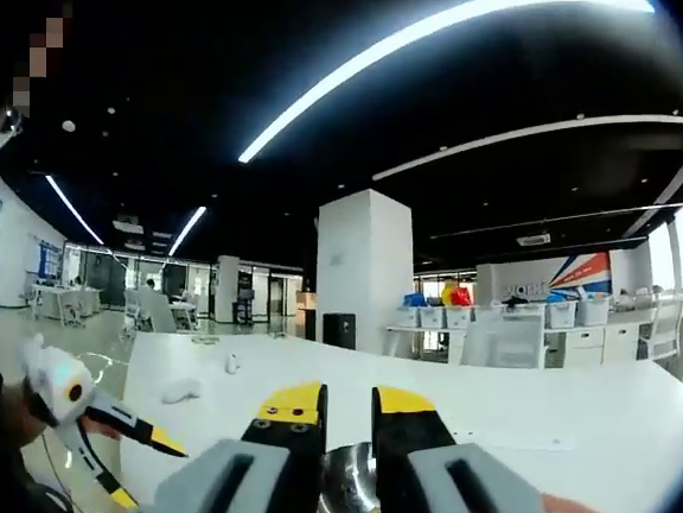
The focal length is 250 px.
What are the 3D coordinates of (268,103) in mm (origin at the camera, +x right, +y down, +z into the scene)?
(-731, -1513, 2077)

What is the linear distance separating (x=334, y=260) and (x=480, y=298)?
6.77 meters

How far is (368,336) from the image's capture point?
9.417ft

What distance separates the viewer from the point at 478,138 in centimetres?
227.9

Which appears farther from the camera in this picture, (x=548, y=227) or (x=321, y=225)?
(x=548, y=227)

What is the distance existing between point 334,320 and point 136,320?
428.4 centimetres

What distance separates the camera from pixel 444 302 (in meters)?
2.40

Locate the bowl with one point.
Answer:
(350,501)

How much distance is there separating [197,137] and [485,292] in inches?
356.80

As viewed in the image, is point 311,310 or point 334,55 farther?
point 311,310

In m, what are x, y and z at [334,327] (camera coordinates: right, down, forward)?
(-0.080, 0.843, 2.916)

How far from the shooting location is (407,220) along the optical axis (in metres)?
3.79

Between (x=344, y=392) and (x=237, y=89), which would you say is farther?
(x=237, y=89)

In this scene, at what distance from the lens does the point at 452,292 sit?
233.4cm

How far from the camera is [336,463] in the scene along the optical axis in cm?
24.1

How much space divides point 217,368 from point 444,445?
1010 mm

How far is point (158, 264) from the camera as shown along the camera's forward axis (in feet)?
20.69

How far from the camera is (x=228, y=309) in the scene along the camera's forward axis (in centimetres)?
651.1
